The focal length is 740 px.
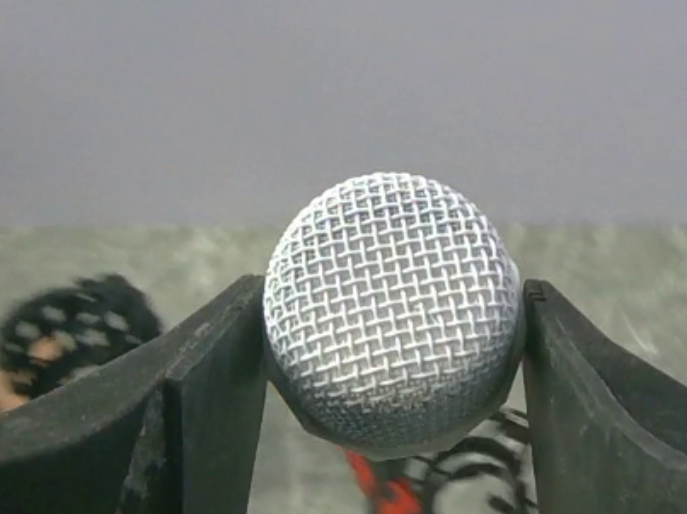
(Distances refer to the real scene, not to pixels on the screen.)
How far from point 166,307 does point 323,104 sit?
285mm

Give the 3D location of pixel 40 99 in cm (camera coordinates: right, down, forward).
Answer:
(-29.9, -15.8, 75.9)

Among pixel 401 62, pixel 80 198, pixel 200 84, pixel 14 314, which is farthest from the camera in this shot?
pixel 80 198

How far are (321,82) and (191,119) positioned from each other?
149mm

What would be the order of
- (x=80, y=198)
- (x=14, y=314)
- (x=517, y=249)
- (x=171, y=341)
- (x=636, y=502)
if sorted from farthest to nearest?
(x=80, y=198), (x=517, y=249), (x=14, y=314), (x=171, y=341), (x=636, y=502)

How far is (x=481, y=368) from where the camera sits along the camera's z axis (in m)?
0.124

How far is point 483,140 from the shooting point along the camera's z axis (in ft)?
2.242

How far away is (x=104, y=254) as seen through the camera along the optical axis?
34.59 inches

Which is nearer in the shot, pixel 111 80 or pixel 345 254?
pixel 345 254

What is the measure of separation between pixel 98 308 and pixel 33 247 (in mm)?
413

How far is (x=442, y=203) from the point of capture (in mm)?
129

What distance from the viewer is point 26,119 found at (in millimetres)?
789

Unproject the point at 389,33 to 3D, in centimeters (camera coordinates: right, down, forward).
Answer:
(3.9, -18.7, 60.6)

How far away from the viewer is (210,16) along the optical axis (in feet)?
2.072

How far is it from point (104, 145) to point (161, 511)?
75.5cm

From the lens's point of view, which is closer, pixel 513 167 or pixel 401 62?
pixel 401 62

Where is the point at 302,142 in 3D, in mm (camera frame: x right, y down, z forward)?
(-39, -114, 732)

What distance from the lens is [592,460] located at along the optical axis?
0.278 ft

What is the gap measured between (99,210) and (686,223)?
2.142ft

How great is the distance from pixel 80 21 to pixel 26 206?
325 millimetres

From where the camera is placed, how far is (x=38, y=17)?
67.2cm

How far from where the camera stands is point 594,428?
8.3cm

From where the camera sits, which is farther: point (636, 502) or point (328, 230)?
point (328, 230)
